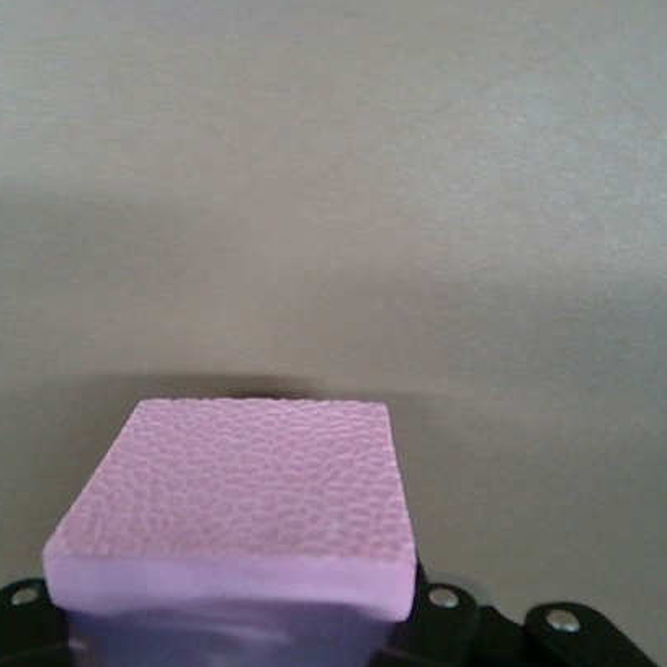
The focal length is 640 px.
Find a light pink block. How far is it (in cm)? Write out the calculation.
Position in the image: (219, 501)
Edge pixels: (71, 505), (407, 511)
Apparent span = sqrt((407 - 71)^2 + (511 - 505)^2) = 336 px
True span: about 5.9 cm
Distance from the camera = focal length * true span / apparent span = 640 * 5.9 / 336 = 11.2 cm
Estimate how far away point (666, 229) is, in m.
0.18
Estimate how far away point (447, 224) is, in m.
0.18
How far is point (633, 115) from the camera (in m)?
0.17
